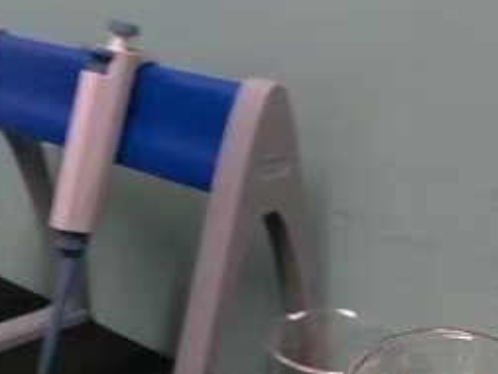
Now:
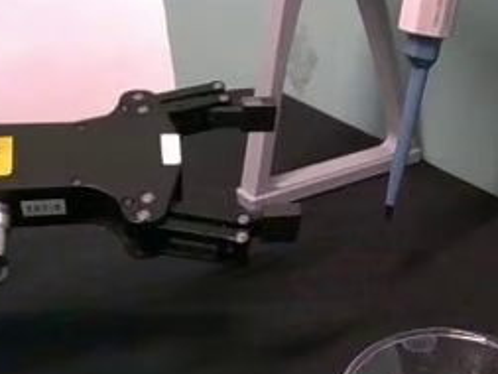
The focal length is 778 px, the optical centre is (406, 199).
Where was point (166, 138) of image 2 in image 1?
out of view
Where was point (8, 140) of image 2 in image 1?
out of view
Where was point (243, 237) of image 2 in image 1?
out of view
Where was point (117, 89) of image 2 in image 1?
out of view
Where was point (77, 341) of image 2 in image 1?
out of view
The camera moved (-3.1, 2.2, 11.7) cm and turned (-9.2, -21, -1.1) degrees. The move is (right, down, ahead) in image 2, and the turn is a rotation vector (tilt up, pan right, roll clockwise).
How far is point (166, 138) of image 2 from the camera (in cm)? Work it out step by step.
Same point in image 1: out of view, so can't triangulate
Estimated depth ≈ 35.7 cm
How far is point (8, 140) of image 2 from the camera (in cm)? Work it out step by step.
Same point in image 1: out of view, so can't triangulate
Estimated depth ≈ 34.0 cm
